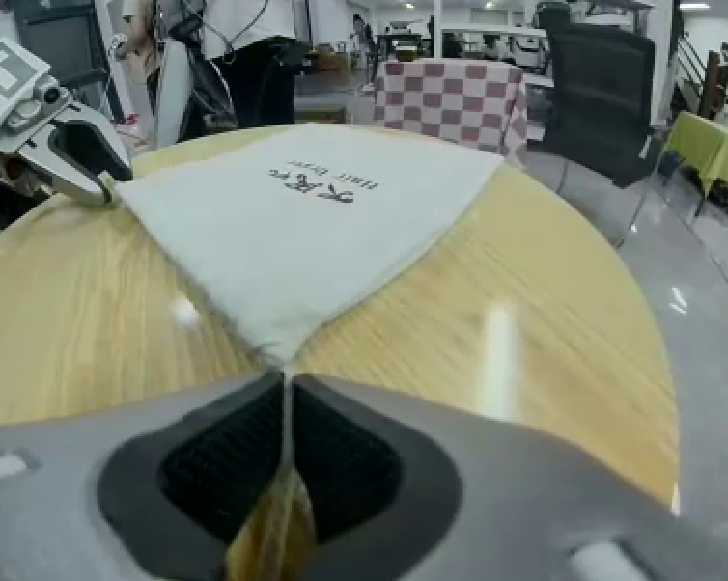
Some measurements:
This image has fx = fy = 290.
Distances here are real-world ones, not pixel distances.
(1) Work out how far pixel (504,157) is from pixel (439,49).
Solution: 160.7 cm
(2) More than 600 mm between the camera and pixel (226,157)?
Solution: No
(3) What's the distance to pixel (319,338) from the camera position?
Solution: 14.2 cm
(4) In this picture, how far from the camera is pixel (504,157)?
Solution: 121.1 cm
